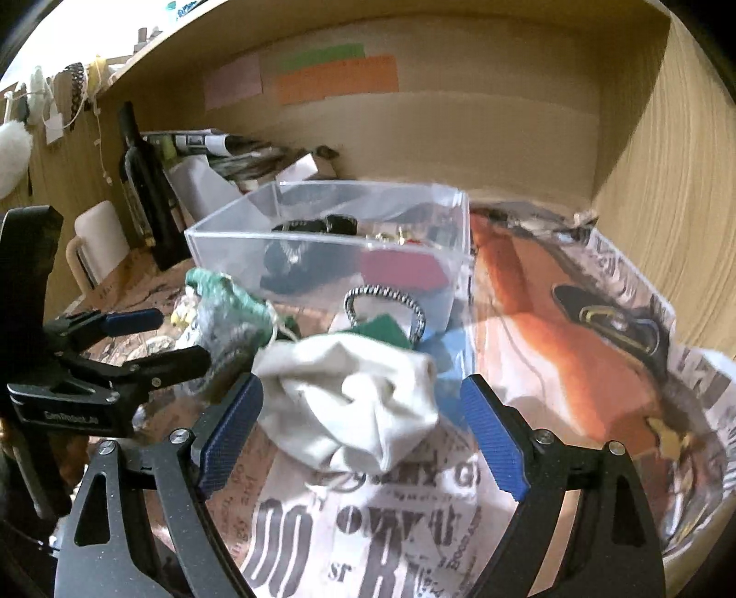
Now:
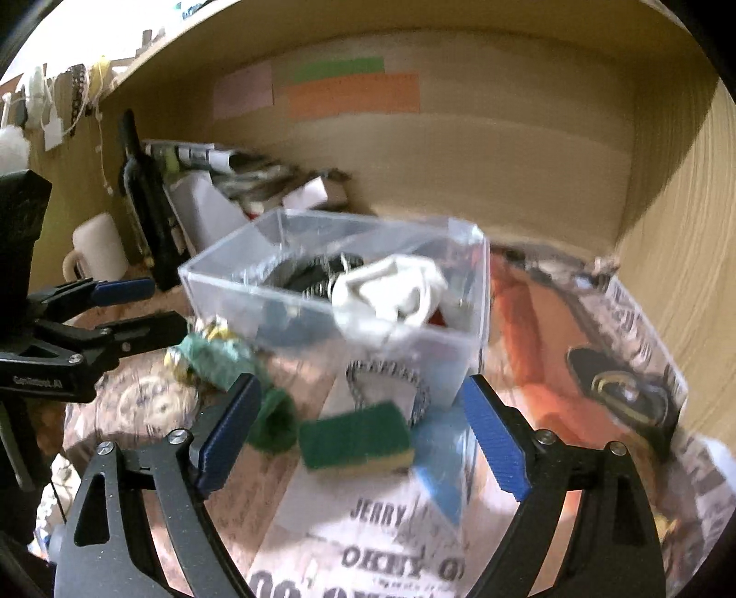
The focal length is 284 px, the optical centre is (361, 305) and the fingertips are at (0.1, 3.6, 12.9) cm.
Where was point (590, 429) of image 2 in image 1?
[581, 346]
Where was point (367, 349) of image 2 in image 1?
[363, 280]
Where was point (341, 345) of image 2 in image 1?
[339, 286]
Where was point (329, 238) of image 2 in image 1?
[321, 207]
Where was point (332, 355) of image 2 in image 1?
[331, 298]
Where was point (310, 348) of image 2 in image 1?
[311, 294]
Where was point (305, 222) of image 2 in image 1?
[298, 196]
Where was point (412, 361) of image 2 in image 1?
[405, 288]
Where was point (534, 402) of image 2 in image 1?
[523, 325]
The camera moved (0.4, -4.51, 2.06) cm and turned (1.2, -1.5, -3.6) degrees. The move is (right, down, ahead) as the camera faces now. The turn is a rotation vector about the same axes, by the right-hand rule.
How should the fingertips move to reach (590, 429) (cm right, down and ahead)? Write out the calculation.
In image 1: (581, 346)
Lens distortion: too large to triangulate
Depth by eye ≈ 14.6 cm
Right of the camera ≈ 17.3 cm
Down from the camera ≈ 9.4 cm
Offset = (right, down, depth) - fingertips = (17.3, 9.4, 14.6) - (0.1, 3.6, 12.9) = (17.2, 5.8, 1.7) cm
Would the fingertips close on that exact spot? no
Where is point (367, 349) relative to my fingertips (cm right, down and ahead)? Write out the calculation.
In image 1: (363, 280)
Lens distortion: small
With the camera's turn undone = (363, 280) rotated by (-1.2, 1.5, 3.6) degrees = (372, 286)
Disparity in y = 286 - 349 = -63 px
Pixels from centre = 286 - 305 = -19 px
Depth = (focal length · move down - pixels from centre · move ahead) / disparity = (284 · (-4.51) - (-19) · 2.06) / (-63) = (-1280.84 - (-39.14)) / (-63) = -1241.7 / (-63) = 19.7 cm
Right of the camera = (x - centre x) · depth / focal length = (367 - 361) · 19.7 / 284 = 0.4 cm
Down from the camera = (y - centre y) · depth / focal length = (349 - 305) · 19.7 / 284 = 3.1 cm
Offset = (right, down, depth) - fingertips = (0.4, 3.1, 19.7) - (0.1, 3.6, 12.9) = (0.3, -0.5, 6.8) cm
Would the fingertips close on that exact spot? no
